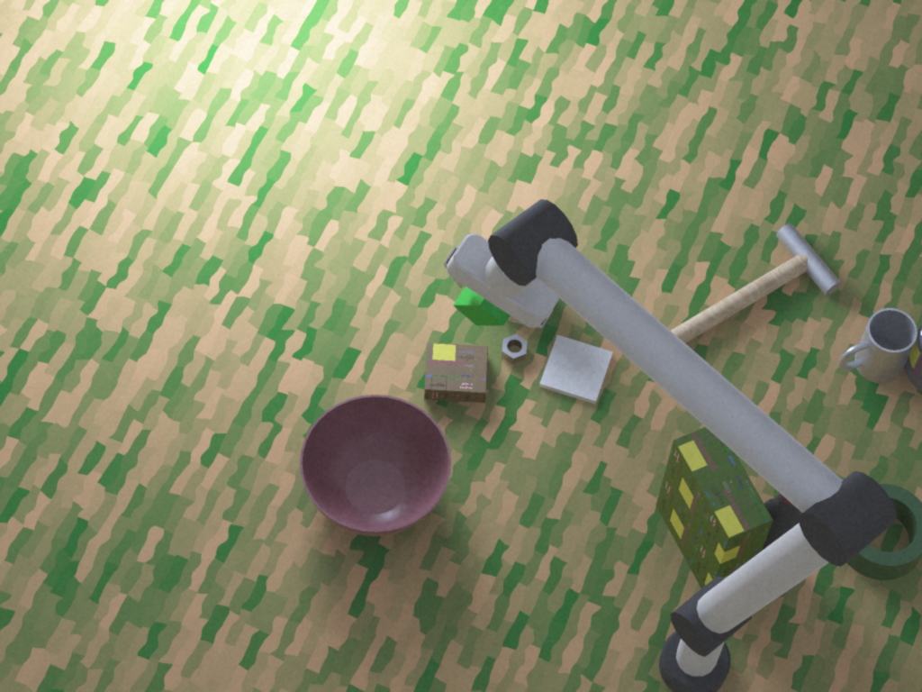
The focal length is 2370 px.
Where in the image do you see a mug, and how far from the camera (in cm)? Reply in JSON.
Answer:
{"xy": [882, 346], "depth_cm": 317.3}

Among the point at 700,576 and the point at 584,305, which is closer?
the point at 584,305

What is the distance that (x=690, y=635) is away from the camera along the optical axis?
2.790m

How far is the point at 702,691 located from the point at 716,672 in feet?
0.095

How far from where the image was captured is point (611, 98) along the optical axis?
10.983 ft

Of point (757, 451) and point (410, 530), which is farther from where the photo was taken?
point (410, 530)

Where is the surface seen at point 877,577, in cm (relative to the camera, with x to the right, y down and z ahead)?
(53.0, 29.4, 301.2)

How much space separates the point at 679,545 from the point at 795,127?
67.2cm

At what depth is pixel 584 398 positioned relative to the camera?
3.117 metres

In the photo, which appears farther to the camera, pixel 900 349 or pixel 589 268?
pixel 900 349

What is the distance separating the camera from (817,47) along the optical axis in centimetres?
340.3

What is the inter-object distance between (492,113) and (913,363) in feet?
2.254

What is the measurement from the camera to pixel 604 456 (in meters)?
3.086

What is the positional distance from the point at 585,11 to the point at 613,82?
0.419 feet

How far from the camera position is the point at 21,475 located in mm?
3041

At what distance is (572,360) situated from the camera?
10.300 ft

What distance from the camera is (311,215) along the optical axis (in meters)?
3.239

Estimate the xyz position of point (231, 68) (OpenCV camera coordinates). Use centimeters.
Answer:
(-32.4, -39.3, 334.7)
